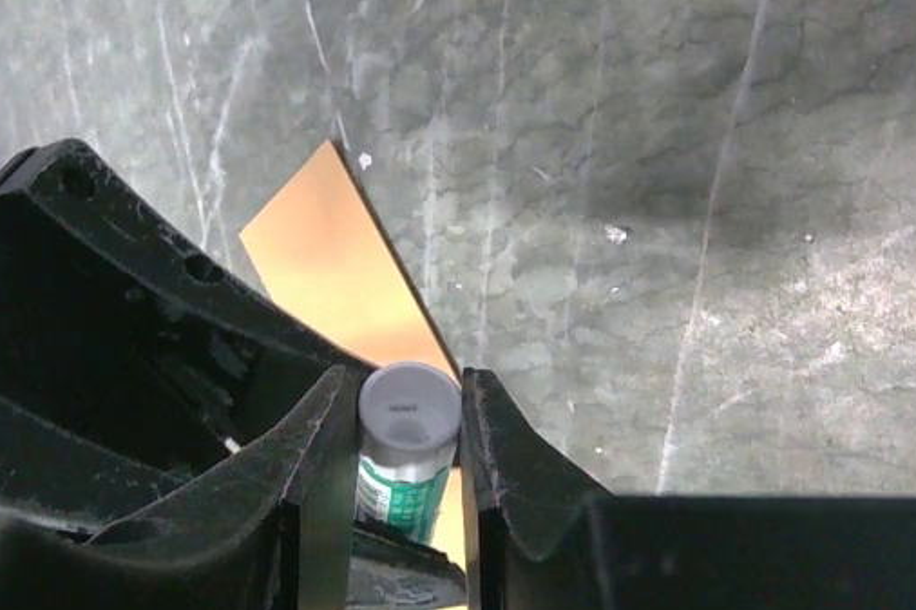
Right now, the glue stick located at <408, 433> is 1.0 centimeters from the gripper tips.
